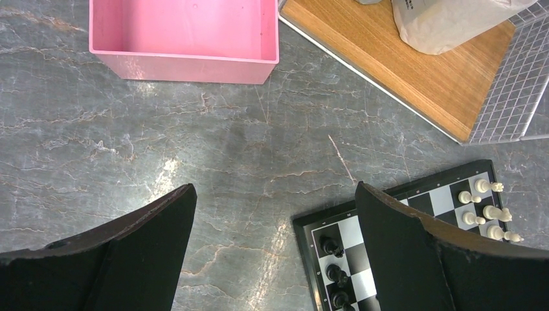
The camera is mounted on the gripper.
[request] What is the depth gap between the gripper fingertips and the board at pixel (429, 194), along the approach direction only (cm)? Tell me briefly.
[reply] Approximately 10.3 cm.
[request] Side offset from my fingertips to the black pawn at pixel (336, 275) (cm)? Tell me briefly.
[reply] It comes to 6.4 cm to the right.
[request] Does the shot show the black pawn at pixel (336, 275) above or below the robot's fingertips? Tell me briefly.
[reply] The black pawn at pixel (336, 275) appears below the robot's fingertips in the shot.
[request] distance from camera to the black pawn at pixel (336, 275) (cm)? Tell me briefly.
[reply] Around 30.0 cm.
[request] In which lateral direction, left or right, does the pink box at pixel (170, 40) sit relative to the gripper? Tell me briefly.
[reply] Left, as far as I can tell.
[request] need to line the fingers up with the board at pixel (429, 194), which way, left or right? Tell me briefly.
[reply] Easy: right.
